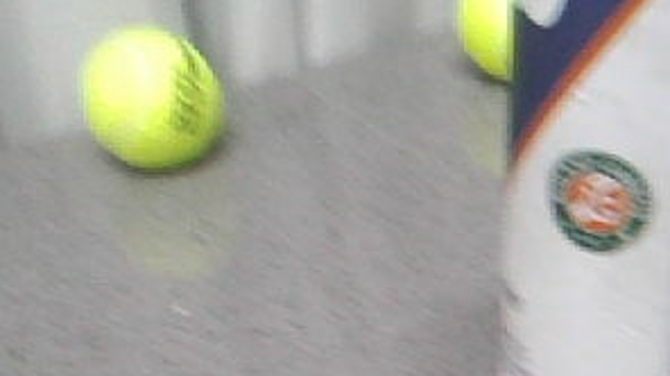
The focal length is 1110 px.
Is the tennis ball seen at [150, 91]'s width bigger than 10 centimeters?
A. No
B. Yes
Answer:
A.
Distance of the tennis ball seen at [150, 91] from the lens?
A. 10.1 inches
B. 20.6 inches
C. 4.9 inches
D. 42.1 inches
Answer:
B.
